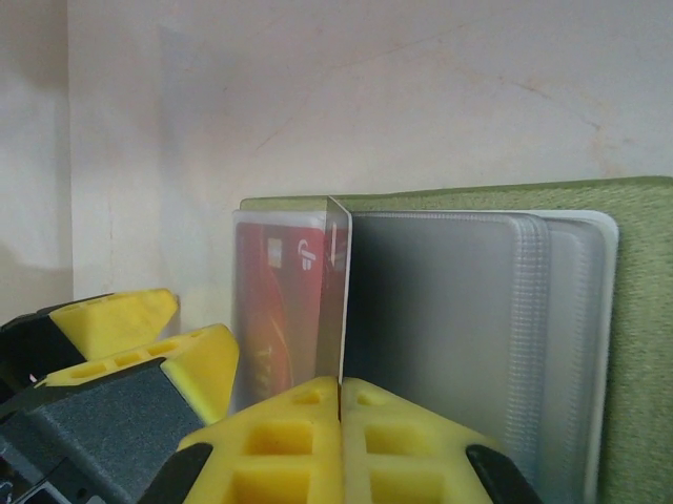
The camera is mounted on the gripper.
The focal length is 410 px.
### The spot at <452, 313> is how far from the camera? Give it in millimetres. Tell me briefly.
That's 94 mm.

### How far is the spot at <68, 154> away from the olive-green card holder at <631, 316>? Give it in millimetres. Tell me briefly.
Estimated: 653 mm.

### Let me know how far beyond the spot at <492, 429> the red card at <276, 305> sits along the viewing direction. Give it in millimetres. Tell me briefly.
About 65 mm further away.

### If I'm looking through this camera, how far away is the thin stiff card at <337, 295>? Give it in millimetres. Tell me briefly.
Its depth is about 119 mm.

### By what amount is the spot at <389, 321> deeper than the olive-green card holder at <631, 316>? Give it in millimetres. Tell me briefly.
Roughly 34 mm.

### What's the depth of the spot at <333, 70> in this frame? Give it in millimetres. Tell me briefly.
Close to 138 mm.

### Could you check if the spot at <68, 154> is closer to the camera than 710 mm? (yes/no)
Yes

